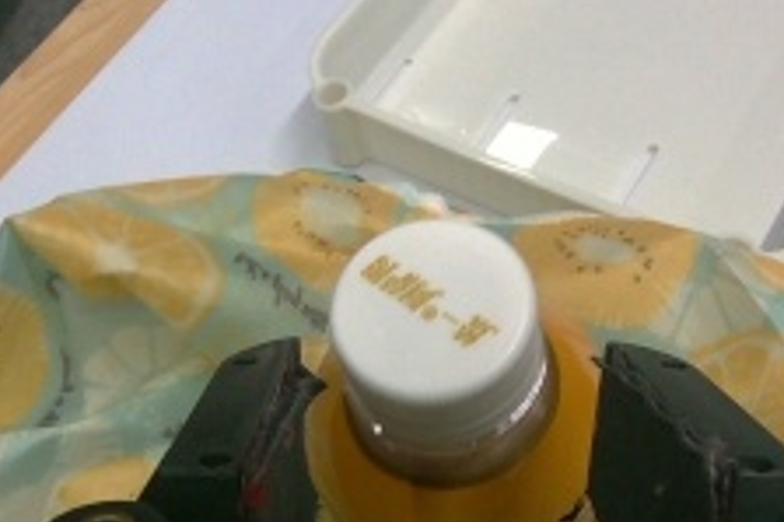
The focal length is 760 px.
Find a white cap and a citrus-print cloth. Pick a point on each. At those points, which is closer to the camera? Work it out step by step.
White cap: at (435, 331), depth ≈ 10.7 cm
Citrus-print cloth: at (138, 282), depth ≈ 20.0 cm
Comparison: 10.7 < 20.0
Closer to the camera: white cap
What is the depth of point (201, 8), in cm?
39.2
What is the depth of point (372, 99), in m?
0.34
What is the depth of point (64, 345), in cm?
21.2
